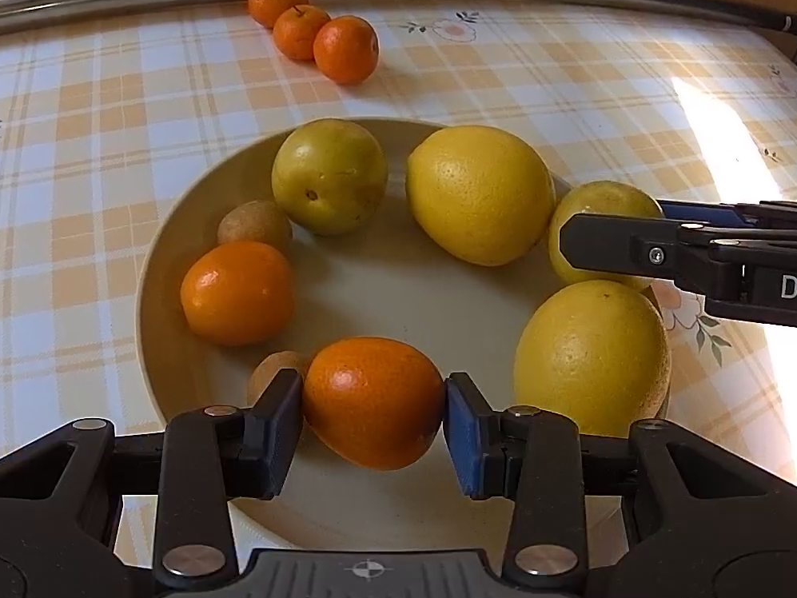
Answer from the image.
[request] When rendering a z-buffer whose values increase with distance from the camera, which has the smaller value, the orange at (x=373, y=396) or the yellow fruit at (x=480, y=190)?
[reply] the orange
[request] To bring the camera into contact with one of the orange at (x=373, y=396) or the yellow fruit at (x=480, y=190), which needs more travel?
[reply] the yellow fruit
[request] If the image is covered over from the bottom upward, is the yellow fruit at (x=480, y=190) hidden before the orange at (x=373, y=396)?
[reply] no
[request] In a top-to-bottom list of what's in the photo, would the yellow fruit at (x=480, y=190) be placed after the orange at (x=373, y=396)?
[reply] no
